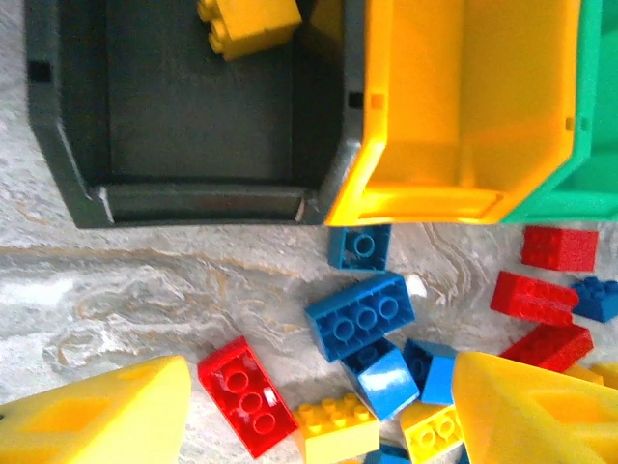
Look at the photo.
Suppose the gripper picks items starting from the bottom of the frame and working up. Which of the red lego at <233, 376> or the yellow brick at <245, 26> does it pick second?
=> The yellow brick
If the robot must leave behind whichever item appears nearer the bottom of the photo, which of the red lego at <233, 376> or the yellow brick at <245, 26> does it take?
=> The yellow brick
